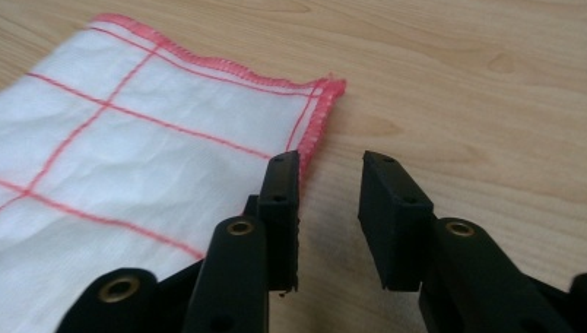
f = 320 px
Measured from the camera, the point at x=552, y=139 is 5 inches away.
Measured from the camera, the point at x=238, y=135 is 5 inches away.
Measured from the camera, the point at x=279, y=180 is 3 inches away.
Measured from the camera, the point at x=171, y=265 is 4 inches away.
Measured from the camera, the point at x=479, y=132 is 5 inches away.
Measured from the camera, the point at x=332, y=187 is 5 inches away.
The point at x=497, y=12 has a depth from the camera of 7 inches.
